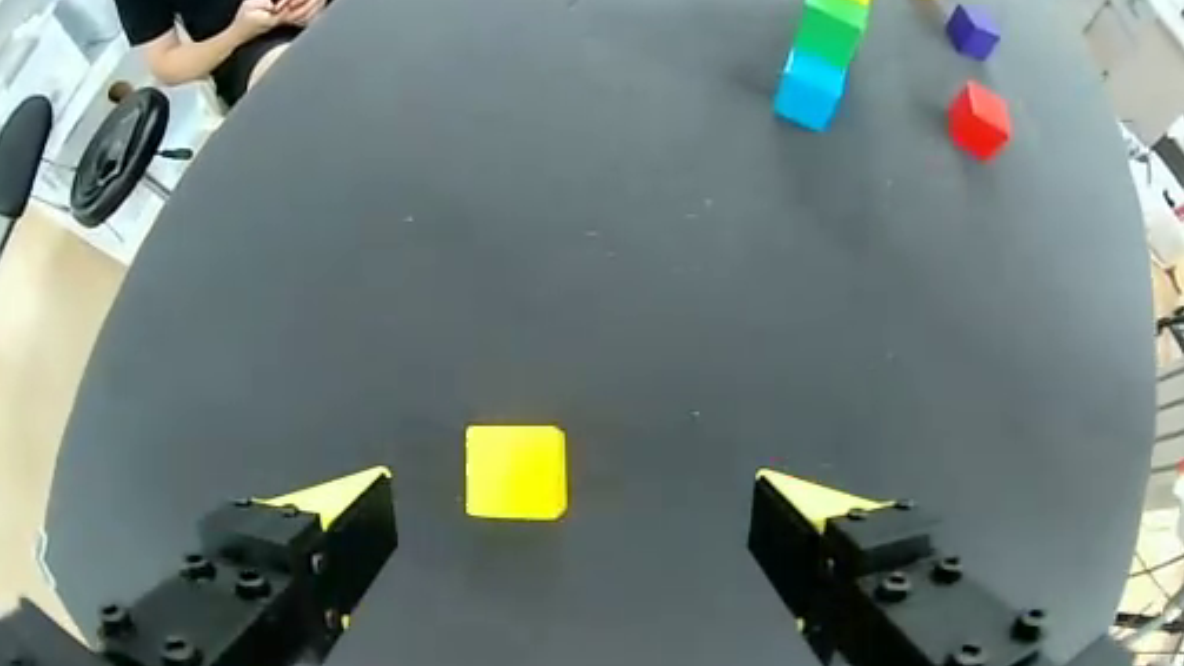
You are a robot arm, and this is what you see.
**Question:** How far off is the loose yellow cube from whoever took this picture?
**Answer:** 15.3 cm

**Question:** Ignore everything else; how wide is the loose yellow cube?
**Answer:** 3.3 cm

